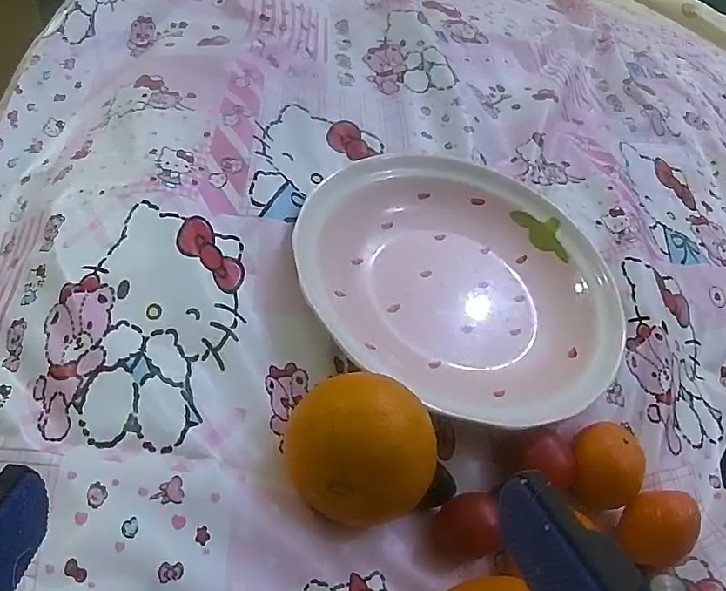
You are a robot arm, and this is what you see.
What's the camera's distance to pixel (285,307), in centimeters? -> Roughly 26.8 cm.
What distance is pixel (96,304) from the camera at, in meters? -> Roughly 0.227 m.
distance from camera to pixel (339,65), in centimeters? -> Roughly 44.4 cm.
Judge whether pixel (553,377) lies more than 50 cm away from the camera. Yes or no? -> No.
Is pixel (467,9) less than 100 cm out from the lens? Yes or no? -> Yes.
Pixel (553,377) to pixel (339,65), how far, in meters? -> Roughly 0.320 m.
